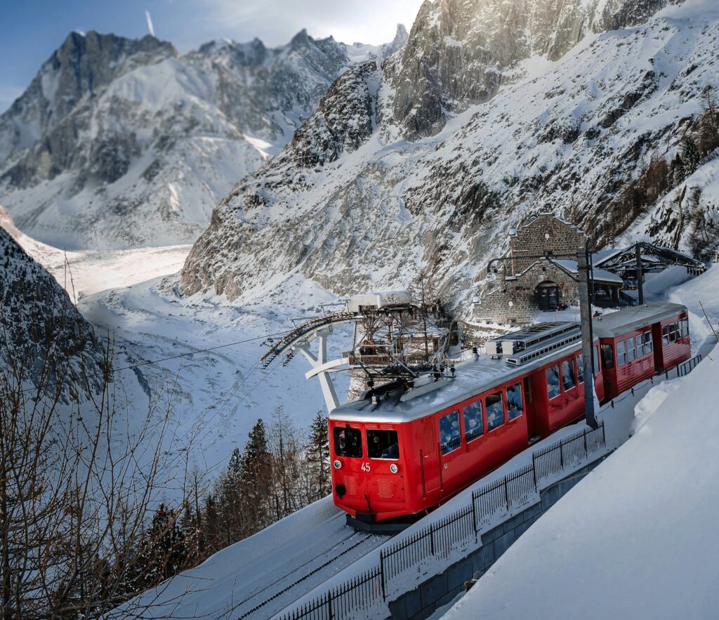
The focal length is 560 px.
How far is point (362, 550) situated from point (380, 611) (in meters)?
2.20

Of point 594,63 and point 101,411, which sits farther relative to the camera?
point 594,63

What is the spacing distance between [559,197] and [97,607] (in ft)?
203

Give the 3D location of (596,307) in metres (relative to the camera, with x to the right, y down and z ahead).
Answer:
(15.42, -0.14, 36.41)

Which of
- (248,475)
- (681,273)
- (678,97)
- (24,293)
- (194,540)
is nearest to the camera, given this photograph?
(194,540)

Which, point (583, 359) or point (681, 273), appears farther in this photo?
point (681, 273)

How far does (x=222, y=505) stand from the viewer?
27312 millimetres

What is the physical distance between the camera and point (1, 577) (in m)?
5.91

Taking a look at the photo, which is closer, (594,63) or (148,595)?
(148,595)

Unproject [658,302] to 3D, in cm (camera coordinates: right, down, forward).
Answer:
(1317, -31, 2459)

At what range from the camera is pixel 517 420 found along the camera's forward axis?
574 inches

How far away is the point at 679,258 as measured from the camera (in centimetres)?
3866

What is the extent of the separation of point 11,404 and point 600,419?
14860 mm

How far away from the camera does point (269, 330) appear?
208 feet

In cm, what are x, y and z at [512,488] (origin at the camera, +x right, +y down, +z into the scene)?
(337, 392, 1228)

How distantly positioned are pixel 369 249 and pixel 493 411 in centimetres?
6572

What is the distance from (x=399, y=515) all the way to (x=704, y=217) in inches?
1598

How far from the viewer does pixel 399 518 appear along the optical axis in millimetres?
11711

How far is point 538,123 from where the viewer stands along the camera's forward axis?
237 ft

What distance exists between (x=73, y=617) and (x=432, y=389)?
7.94m

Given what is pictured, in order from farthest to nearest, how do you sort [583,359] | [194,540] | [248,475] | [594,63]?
1. [594,63]
2. [248,475]
3. [583,359]
4. [194,540]

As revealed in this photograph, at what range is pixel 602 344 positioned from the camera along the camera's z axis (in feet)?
61.1

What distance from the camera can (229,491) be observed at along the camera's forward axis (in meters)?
27.2
